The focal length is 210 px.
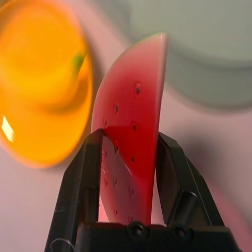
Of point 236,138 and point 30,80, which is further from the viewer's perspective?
point 30,80

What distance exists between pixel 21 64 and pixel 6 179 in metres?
0.19

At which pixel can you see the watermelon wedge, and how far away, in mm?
(132, 130), 104 mm

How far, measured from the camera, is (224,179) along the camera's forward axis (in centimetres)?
17.4

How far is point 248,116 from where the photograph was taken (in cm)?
16.0

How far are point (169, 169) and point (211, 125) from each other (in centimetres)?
9.0

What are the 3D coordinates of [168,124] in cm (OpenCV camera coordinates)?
(3.8, -0.1, 19.0)

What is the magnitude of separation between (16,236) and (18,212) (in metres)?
0.05

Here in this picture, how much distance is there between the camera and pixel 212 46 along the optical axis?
0.16 metres

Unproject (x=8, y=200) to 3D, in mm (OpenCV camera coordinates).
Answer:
(-202, 128, 338)

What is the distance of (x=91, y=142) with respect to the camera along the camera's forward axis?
10.5 centimetres

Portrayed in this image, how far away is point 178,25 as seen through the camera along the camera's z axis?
174 mm

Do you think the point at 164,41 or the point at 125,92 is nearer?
the point at 164,41

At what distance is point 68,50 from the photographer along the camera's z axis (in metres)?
0.23

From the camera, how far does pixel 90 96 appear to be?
0.21 m

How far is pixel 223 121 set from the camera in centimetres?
16.9

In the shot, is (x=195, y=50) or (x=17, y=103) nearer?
(x=195, y=50)

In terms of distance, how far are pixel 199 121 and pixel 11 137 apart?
0.835ft
